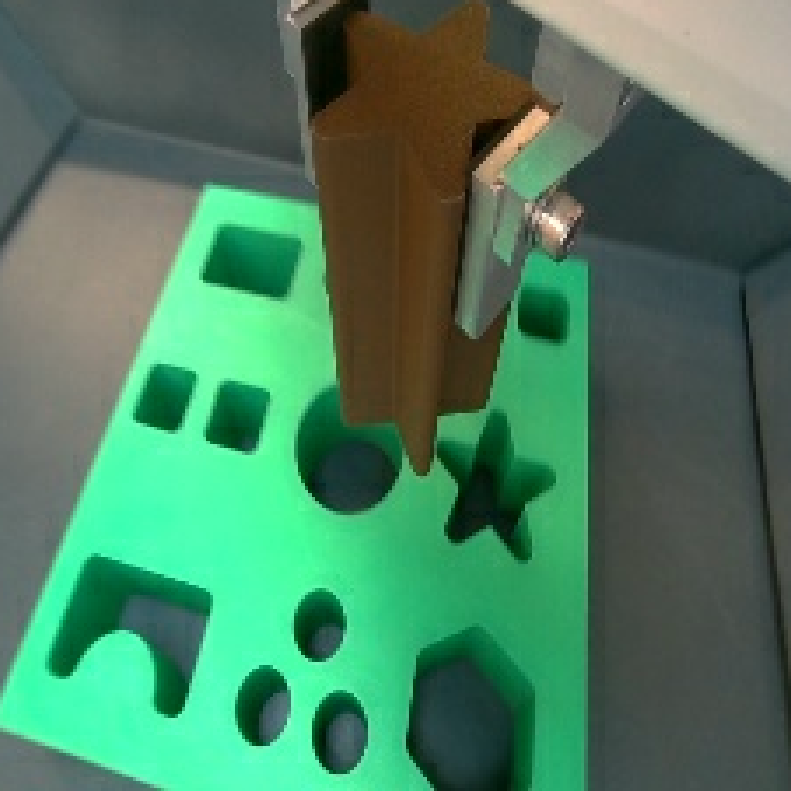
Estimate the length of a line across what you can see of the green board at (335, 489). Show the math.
Actual size ≈ 22.9 cm
Endpoints: (85, 489), (586, 489)
Apparent size = 586 - 85 = 501 px
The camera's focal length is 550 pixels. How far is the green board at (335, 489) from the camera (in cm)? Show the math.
Distance = focal length * actual size / apparent size = 550 * 22.9 / 501 = 25.1 cm
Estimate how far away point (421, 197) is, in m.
0.109
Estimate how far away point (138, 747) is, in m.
0.206
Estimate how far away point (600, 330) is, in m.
0.342
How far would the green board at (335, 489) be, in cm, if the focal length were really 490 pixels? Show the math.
Distance = focal length * actual size / apparent size = 490 * 22.9 / 501 = 22.4 cm
